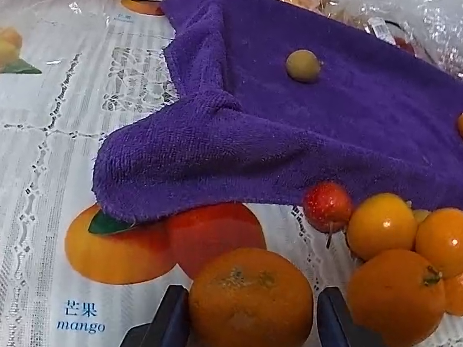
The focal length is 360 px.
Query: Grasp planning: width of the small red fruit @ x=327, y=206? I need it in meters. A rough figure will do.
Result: 0.02 m
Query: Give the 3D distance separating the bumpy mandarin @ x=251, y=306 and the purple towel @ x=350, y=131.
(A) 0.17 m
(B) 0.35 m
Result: A
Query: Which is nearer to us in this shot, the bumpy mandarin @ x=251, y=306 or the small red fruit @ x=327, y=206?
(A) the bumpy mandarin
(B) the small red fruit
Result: A
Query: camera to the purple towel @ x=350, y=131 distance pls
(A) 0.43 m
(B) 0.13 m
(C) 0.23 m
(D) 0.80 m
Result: C
